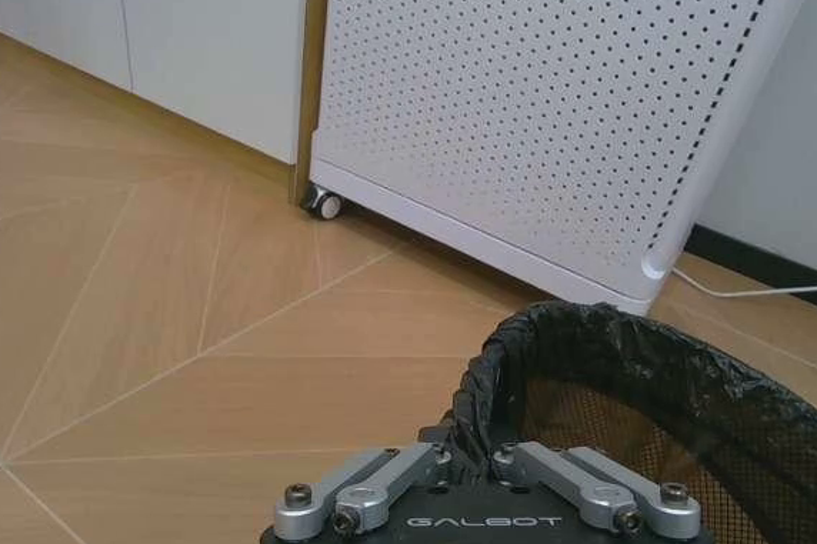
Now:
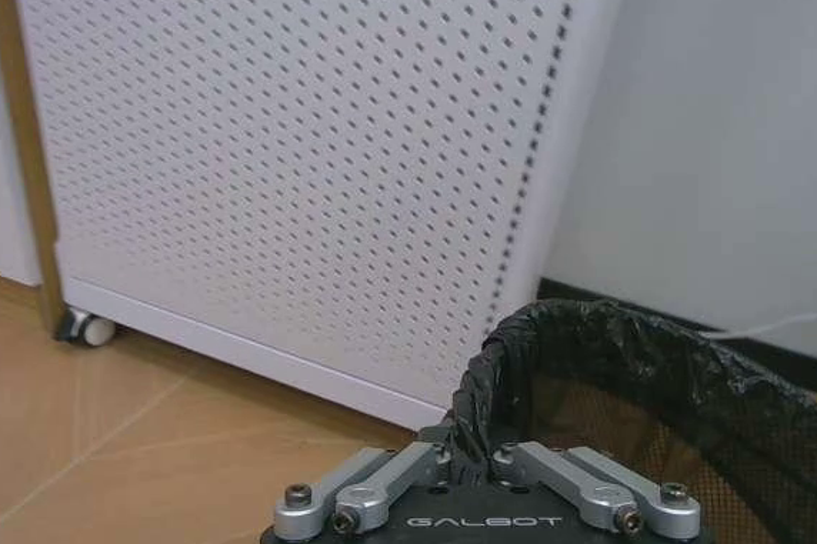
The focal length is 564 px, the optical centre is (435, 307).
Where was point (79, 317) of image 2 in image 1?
[319, 193]
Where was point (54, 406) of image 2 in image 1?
[302, 251]
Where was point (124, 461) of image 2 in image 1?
[353, 294]
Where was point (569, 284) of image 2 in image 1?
[720, 232]
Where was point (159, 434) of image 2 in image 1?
[375, 282]
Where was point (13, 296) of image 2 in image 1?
[267, 175]
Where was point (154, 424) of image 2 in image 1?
[371, 275]
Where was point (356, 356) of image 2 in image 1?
[540, 238]
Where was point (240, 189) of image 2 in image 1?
[473, 92]
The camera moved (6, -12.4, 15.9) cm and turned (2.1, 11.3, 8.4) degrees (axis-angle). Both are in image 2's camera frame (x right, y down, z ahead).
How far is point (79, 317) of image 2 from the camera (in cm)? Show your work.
Match in image 1: (319, 193)
Lens distortion: small
Corrected for the turn = (319, 193) rotated by (-2.1, -11.3, -8.4) degrees = (183, 235)
Shift in x = 183 - 79 = 104 px
Pixels from centre = 183 - 435 = -252 px
Depth = (focal length * move right - pixels from centre * move ahead) / shift = (564 * 6 - (-252) * 15.9) / 104 = (3384 - (-4006.8)) / 104 = 7390.8 / 104 = 71.1 cm
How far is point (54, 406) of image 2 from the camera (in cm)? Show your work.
Match in image 1: (302, 251)
Lens distortion: small
Corrected for the turn = (302, 251) rotated by (-2.1, -11.3, -8.4) degrees = (172, 298)
Shift in x = 172 - 54 = 118 px
Pixels from centre = 172 - 435 = -263 px
Depth = (focal length * move right - pixels from centre * move ahead) / shift = (564 * 6 - (-263) * 15.9) / 118 = (3384 - (-4181.7)) / 118 = 7565.7 / 118 = 64.1 cm
